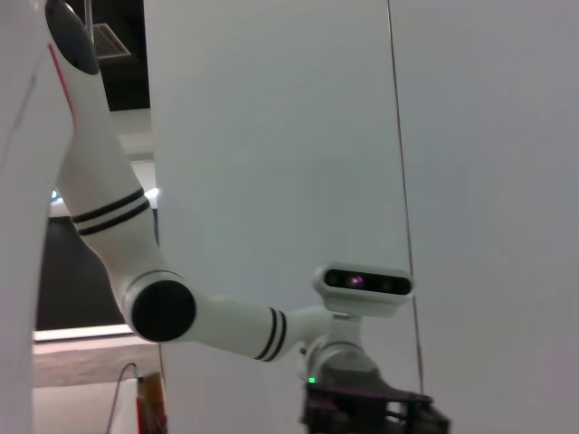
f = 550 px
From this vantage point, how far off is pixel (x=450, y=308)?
0.841m
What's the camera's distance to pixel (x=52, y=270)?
3.855m
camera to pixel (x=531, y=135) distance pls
0.862m
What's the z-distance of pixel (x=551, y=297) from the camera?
0.830m
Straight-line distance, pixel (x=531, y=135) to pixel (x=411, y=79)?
0.207m
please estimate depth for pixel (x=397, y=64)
0.895m
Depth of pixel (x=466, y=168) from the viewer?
0.867m
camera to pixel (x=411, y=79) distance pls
0.891m
